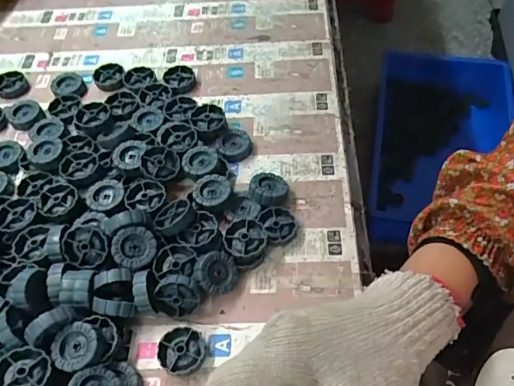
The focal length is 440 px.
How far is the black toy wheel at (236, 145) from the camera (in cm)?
48.3
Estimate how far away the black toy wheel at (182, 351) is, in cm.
37.4
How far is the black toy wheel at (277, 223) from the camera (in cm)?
42.8
